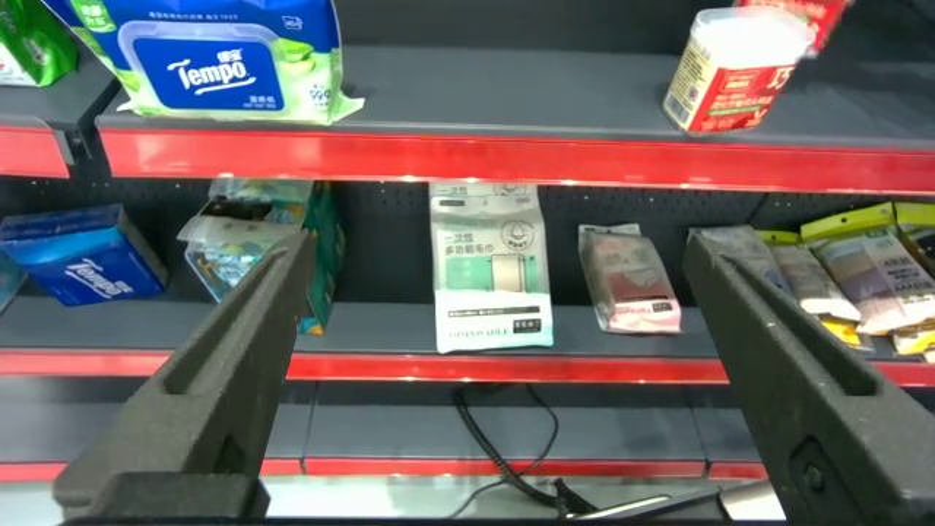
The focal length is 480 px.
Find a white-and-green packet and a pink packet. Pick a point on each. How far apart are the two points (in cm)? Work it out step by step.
White-and-green packet: pixel (494, 263), depth ≈ 71.7 cm
Pink packet: pixel (628, 278), depth ≈ 76.9 cm
Offset in the image plane ≈ 22.2 cm
Depth offset = 76.9 − 71.7 = 5.2 cm
Straight-line distance = √(offset in the image plane² + depth offset²) = √(22.2² + 5.2²) = 22.8 cm
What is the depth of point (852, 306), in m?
0.777
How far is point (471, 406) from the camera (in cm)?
107.3
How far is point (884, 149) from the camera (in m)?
0.406
